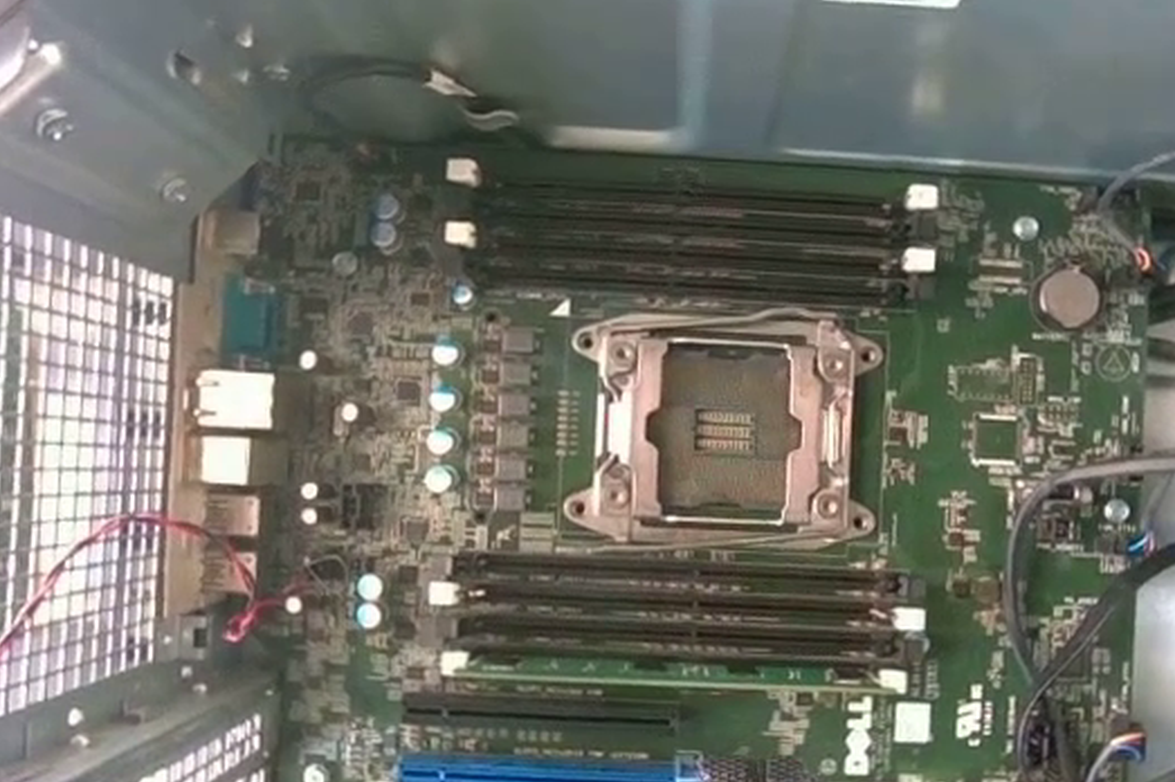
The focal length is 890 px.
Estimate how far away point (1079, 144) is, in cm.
27.6
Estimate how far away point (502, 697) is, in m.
0.294
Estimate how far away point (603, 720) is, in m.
0.287
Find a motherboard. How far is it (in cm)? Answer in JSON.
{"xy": [670, 443], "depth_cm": 29.5}
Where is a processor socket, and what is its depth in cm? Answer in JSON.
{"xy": [724, 414], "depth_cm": 29.6}
